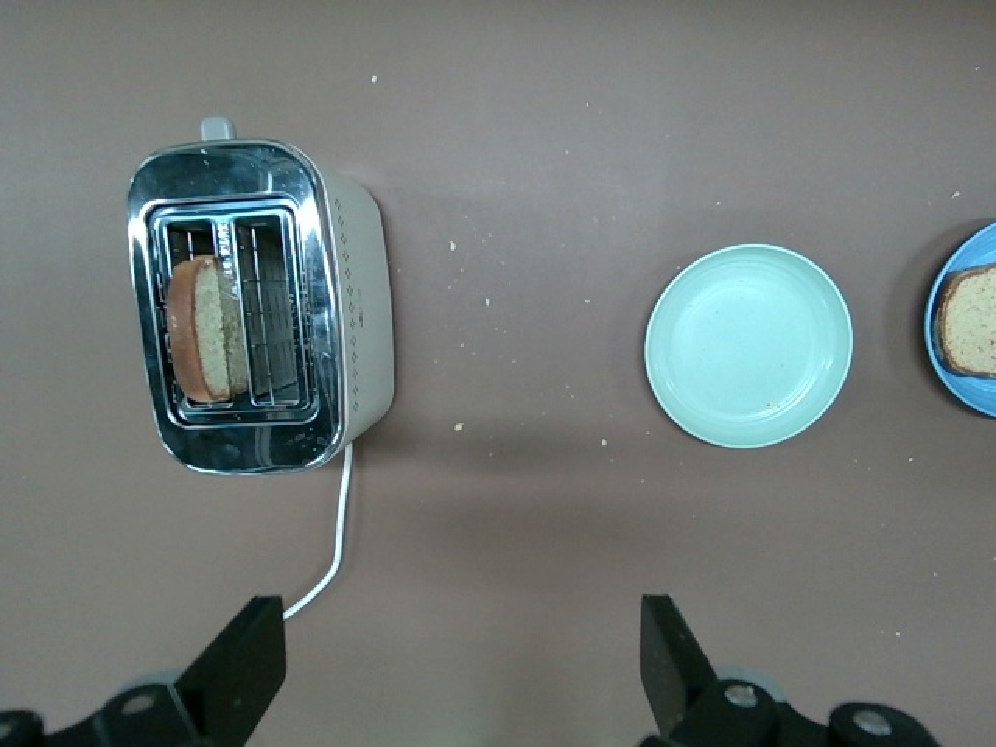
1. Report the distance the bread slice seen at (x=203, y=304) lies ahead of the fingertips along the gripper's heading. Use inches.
~10 inches
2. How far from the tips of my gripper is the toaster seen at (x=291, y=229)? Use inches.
~14 inches
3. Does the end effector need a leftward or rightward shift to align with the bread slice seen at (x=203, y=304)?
left
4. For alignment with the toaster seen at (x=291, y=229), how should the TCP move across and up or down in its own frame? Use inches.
left: 6 inches, then up: 6 inches
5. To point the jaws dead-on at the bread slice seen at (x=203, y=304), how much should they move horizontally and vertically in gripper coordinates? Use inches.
left: 8 inches, then up: 4 inches
